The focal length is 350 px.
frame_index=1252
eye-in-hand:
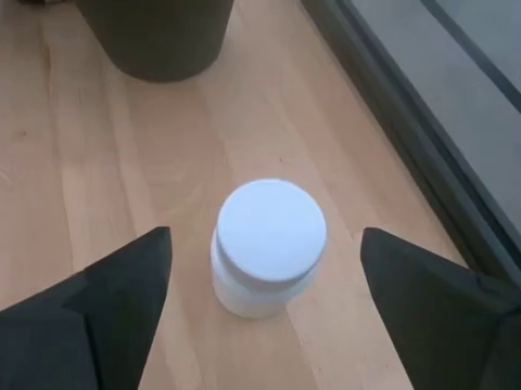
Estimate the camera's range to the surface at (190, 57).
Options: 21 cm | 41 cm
21 cm
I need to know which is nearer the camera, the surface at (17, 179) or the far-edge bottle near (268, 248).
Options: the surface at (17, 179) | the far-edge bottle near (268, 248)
the far-edge bottle near (268, 248)
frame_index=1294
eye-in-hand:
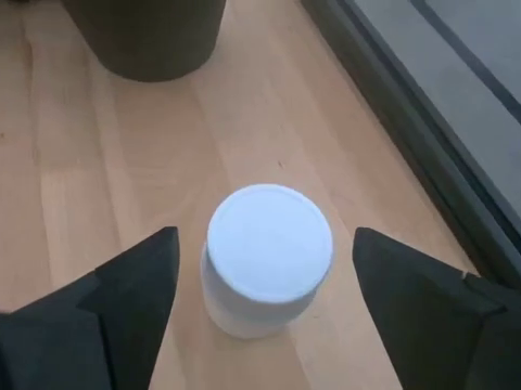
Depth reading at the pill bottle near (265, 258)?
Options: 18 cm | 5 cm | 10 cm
10 cm
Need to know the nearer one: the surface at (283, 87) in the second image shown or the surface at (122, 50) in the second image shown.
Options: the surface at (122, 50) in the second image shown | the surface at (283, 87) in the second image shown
the surface at (122, 50) in the second image shown
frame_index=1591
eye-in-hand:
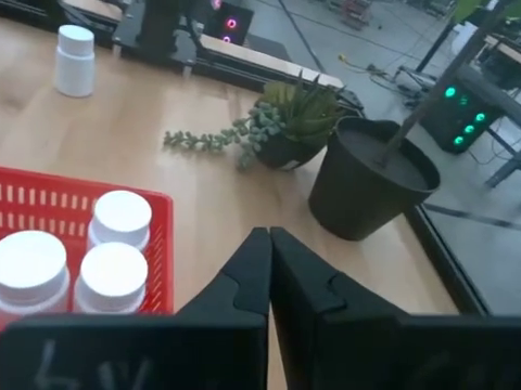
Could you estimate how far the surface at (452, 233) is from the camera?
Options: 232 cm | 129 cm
232 cm
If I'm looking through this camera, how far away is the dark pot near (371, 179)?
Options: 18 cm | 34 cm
34 cm
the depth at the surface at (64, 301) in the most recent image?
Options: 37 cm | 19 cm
19 cm
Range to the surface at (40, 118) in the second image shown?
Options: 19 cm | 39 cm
19 cm
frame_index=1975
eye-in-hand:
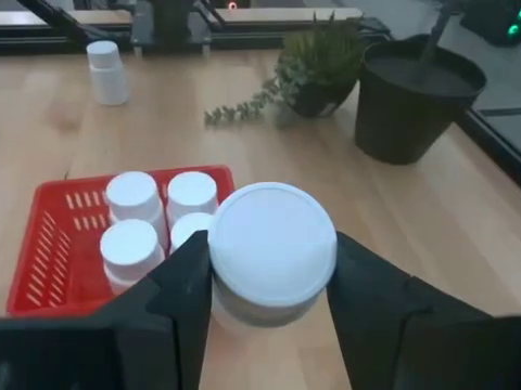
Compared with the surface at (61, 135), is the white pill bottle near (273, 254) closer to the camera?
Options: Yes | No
Yes
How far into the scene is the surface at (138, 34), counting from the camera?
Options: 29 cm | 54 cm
54 cm
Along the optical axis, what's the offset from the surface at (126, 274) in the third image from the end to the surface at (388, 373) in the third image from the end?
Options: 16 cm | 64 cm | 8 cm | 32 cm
8 cm
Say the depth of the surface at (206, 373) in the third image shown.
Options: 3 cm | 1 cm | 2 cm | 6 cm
3 cm
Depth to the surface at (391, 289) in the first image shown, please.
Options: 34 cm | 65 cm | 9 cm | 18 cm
9 cm
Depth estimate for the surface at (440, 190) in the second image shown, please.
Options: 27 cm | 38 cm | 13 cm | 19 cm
19 cm
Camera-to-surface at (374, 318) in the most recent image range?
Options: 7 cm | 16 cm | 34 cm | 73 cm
7 cm
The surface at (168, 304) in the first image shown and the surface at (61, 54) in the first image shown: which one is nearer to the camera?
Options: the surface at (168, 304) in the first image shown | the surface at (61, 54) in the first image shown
the surface at (168, 304) in the first image shown
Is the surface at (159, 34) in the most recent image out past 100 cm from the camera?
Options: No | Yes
No
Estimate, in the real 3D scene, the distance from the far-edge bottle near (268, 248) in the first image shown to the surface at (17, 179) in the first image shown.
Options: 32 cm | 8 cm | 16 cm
16 cm
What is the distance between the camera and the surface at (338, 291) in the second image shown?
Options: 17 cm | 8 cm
17 cm
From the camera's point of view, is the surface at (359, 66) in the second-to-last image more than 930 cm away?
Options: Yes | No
No
